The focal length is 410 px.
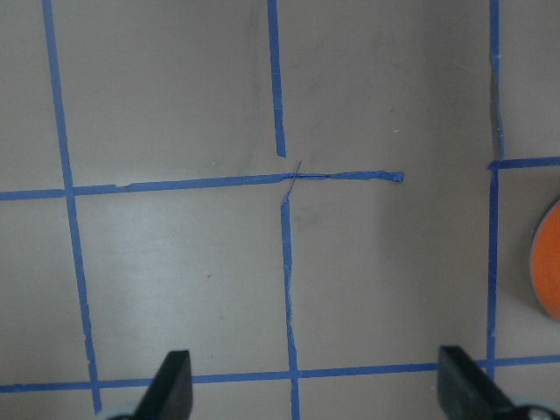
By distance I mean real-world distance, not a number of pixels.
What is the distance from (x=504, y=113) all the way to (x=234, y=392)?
446 mm

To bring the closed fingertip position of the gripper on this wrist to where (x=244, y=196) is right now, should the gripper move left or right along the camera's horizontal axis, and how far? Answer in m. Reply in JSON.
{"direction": "left", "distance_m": 0.053}

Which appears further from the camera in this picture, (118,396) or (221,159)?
(118,396)

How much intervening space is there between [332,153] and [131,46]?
0.24 m

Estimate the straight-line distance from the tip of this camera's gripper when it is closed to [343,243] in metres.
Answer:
0.31

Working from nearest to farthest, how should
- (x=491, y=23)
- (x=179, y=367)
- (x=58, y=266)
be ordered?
(x=179, y=367)
(x=491, y=23)
(x=58, y=266)

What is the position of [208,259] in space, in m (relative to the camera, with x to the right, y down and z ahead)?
(-0.083, 0.055, 0.468)

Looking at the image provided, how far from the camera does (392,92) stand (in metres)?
0.44

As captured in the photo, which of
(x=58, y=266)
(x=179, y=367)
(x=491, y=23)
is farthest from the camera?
(x=58, y=266)

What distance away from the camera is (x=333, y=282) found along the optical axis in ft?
1.55

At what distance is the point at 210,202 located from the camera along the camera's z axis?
0.46 metres

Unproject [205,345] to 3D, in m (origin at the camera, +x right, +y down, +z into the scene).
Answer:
(-0.090, 0.159, 0.484)

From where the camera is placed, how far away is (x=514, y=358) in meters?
0.48

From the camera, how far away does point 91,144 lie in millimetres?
450

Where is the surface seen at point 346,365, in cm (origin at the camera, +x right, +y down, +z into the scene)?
(7.9, 18.4, 48.6)

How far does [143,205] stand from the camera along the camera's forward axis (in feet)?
1.51

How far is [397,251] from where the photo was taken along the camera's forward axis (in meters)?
0.47

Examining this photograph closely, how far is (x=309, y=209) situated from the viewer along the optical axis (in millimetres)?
459

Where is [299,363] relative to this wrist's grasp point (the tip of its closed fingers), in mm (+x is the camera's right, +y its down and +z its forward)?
(10, 125, 326)

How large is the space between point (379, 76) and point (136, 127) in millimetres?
269

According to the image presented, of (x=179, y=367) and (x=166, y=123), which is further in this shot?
(x=166, y=123)

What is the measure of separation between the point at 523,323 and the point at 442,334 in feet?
0.32

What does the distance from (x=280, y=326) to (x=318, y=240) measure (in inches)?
4.47

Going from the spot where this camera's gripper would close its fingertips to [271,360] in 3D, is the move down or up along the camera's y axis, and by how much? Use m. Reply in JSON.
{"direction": "down", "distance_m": 0.120}

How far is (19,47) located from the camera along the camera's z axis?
436 mm

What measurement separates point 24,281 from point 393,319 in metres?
0.43

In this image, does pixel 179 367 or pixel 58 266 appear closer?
pixel 179 367
